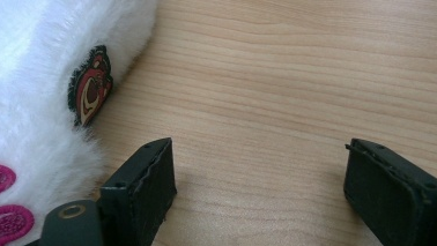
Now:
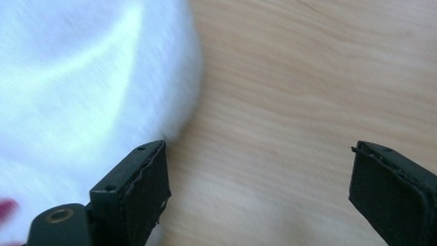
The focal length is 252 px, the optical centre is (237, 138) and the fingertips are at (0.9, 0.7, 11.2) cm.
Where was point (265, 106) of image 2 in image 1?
[230, 38]
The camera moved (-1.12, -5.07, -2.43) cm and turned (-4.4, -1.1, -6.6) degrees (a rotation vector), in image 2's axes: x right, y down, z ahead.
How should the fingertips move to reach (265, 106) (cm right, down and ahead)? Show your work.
In image 1: (230, 38)
Lens distortion: small
With the camera's turn undone = (230, 38) rotated by (4.4, 1.1, 6.6) degrees = (248, 15)
Shift in y = 15 - 106 = -91 px
Pixels from centre = 15 - 138 = -123 px
Depth = (focal length * move down - pixels from centre * move ahead) / shift = (252 * (-5.07) - (-123) * (-2.43)) / (-91) = (-1277.64 - 298.89) / (-91) = -1576.53 / (-91) = 17.3 cm
Right of the camera = (x - centre x) * depth / focal length = (265 - 237) * 17.3 / 252 = 1.9 cm
Down from the camera = (y - centre y) * depth / focal length = (106 - 138) * 17.3 / 252 = -2.2 cm
Offset = (right, down, depth) - fingertips = (1.9, -2.2, 17.3) - (0.9, 0.7, 11.2) = (1.0, -2.9, 6.1) cm
Between the fingers? no
